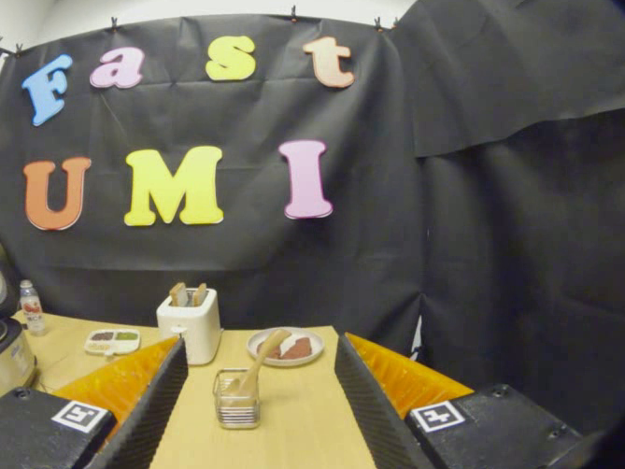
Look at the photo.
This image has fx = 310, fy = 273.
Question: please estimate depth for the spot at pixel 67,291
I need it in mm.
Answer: 811

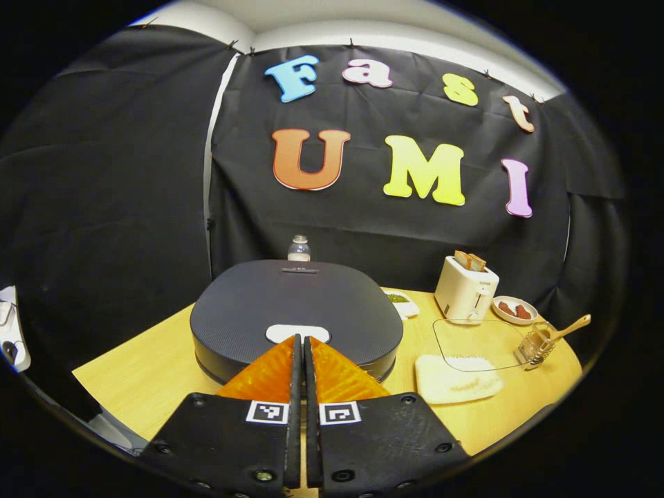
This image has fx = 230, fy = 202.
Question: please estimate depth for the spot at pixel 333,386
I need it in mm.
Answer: 83

